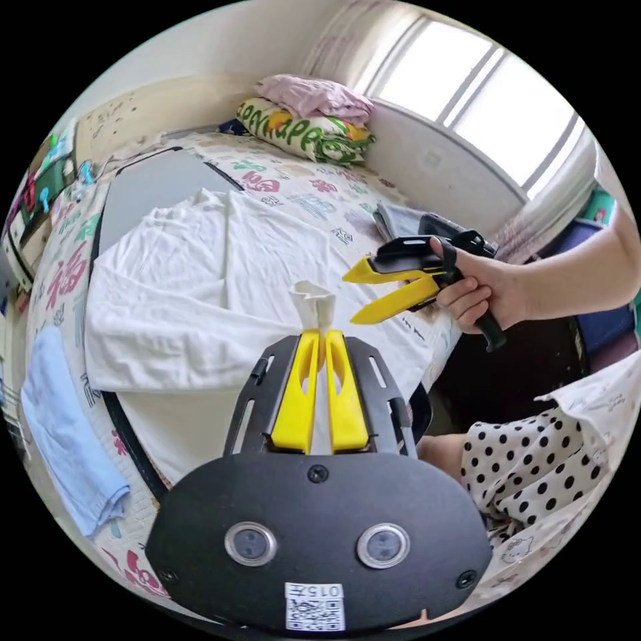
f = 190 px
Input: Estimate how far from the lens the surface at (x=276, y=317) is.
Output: Approx. 485 millimeters
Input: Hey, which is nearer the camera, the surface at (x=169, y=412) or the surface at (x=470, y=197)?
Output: The surface at (x=169, y=412)
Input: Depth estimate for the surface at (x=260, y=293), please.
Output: Approx. 503 millimeters
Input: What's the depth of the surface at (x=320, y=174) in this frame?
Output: Approx. 1133 millimeters
